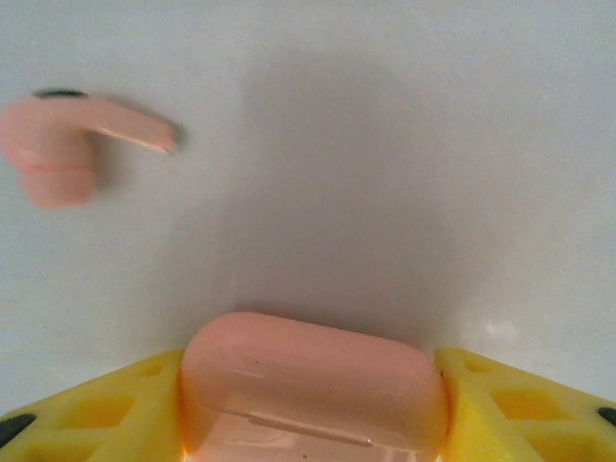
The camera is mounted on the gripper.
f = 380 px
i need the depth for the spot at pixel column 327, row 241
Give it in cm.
Somewhere near 8.7cm.
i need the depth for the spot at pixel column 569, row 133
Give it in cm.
Somewhere near 8.1cm.
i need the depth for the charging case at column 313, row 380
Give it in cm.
Somewhere near 7.4cm.
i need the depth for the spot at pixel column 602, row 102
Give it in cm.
Somewhere near 7.9cm.
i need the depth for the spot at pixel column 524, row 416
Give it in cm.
Somewhere near 6.9cm.
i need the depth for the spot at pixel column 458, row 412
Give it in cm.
Somewhere near 7.2cm.
